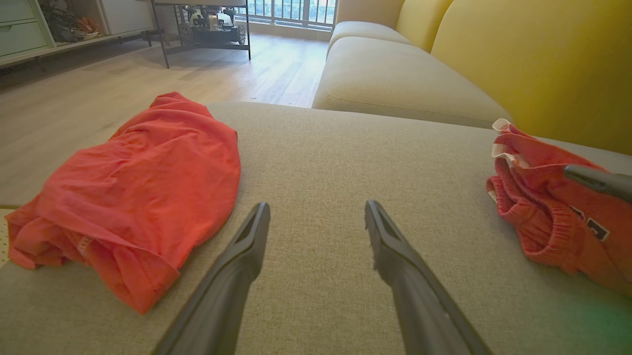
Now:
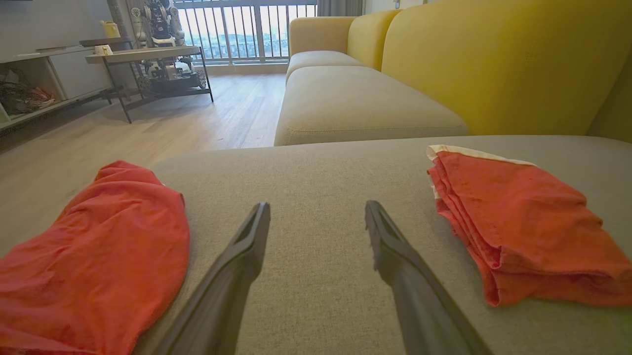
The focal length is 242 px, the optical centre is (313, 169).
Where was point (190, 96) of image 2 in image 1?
[228, 51]
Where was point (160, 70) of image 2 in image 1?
[202, 19]
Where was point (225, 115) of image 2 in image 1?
[261, 75]
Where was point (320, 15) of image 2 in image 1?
out of view
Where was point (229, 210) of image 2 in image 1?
[275, 157]
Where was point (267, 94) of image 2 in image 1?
[305, 60]
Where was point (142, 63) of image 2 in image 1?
[186, 8]
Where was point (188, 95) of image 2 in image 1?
[227, 49]
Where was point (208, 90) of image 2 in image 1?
[247, 47]
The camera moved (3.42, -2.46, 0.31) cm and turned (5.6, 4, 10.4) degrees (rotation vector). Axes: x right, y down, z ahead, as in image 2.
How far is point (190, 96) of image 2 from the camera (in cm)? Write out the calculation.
In image 1: (228, 51)
Lens distortion: small
Without the rotation = (228, 51) rotated by (-5.6, -4, -10.4) degrees = (194, 94)
Parallax in x = 194 - 190 = 4 px, too small to triangulate
Depth by eye: about 210.7 cm
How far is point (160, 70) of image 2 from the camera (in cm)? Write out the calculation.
In image 1: (202, 19)
Lens distortion: small
Without the rotation = (202, 19) rotated by (-5.6, -4, -10.4) degrees = (164, 68)
Parallax in x = 164 - 160 = 4 px, too small to triangulate
Depth by eye: about 212.9 cm
